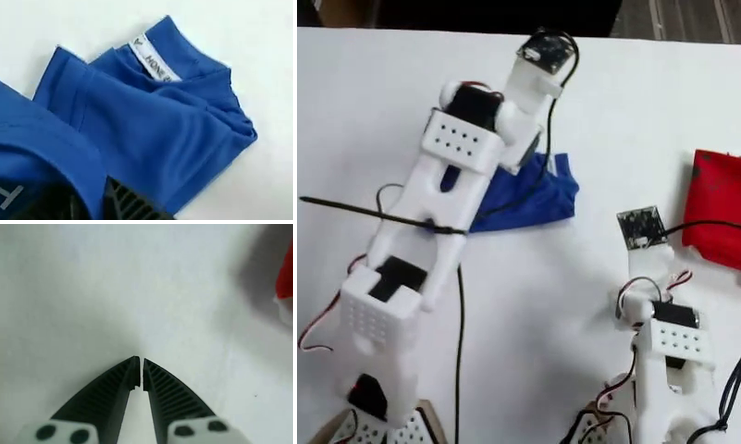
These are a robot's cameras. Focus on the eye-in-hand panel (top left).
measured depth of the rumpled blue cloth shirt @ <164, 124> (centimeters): 18
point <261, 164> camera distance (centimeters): 22
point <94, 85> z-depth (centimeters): 18
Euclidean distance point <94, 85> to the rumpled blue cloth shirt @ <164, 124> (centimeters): 4
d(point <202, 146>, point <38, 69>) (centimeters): 10
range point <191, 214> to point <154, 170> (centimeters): 5
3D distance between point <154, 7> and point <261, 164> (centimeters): 11
